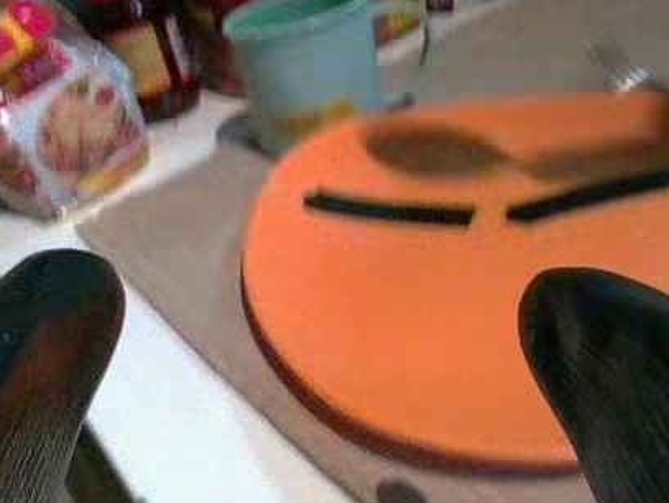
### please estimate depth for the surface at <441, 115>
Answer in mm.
The surface at <441, 115> sits about 356 mm away.

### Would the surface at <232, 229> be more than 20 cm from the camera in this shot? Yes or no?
Yes.

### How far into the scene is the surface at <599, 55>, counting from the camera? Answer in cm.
Approximately 41.1 cm.

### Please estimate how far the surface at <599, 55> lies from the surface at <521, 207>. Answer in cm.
That's roughly 17.5 cm.

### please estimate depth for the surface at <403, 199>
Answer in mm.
It's about 314 mm away.

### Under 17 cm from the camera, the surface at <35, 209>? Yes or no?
No.

